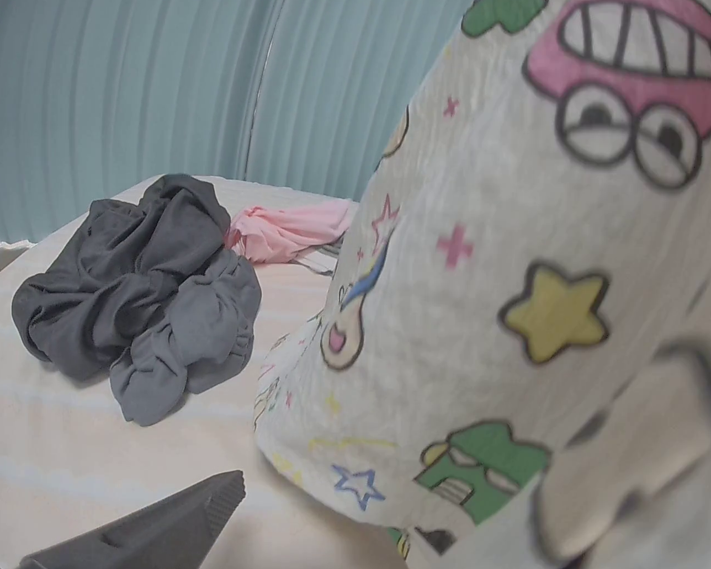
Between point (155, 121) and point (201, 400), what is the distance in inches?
58.60

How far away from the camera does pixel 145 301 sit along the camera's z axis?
0.669 feet

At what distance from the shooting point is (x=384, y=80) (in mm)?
1304

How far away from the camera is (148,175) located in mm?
1215

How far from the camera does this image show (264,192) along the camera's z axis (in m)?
0.99

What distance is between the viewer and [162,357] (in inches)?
7.67

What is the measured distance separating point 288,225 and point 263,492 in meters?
0.37

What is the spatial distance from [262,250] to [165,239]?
16.7 cm

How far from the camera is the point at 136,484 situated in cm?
13.2

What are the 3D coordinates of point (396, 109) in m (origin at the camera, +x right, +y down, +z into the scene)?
(0.199, -0.919, 1.392)

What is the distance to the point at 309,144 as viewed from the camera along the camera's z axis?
137.5cm

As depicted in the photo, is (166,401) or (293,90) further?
(293,90)

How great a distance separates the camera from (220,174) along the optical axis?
1.31 metres

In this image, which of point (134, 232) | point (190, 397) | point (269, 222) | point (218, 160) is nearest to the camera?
point (190, 397)

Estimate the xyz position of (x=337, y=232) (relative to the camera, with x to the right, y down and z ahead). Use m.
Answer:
(-0.033, -0.093, 0.511)

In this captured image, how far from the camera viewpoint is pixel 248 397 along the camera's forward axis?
0.744 ft

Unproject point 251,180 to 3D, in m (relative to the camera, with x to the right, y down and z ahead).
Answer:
(-0.509, -0.520, 1.368)

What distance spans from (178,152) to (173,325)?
4.583 ft

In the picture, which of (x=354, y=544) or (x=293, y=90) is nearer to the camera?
(x=354, y=544)

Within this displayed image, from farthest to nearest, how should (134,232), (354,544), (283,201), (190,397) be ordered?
(283,201), (134,232), (190,397), (354,544)

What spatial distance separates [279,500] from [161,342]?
0.15 meters

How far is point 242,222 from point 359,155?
1229 millimetres

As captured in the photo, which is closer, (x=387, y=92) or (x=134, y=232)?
(x=134, y=232)
